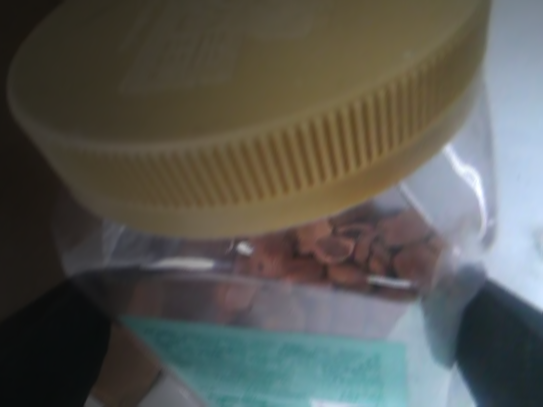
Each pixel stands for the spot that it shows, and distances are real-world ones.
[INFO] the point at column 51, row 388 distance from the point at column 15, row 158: 5.9 cm
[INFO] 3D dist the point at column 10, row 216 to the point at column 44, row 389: 5.2 cm
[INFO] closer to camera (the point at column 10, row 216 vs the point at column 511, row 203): the point at column 10, row 216
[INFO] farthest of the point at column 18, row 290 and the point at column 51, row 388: the point at column 18, row 290
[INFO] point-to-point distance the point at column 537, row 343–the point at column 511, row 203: 16.8 cm
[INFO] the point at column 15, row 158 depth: 11.6 cm
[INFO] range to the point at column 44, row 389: 9.1 cm
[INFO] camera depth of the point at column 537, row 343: 8.2 cm
